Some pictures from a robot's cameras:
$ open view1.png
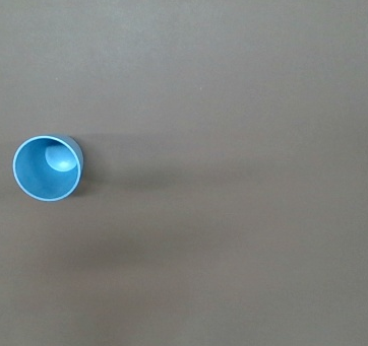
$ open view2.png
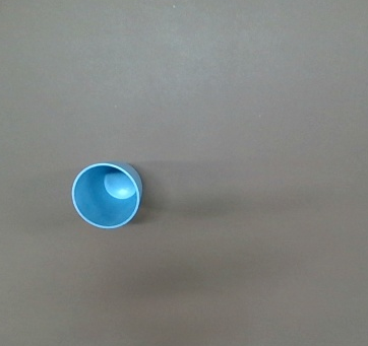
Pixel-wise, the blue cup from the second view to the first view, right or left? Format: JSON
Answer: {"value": "left"}
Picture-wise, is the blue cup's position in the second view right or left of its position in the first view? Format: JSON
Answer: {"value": "right"}
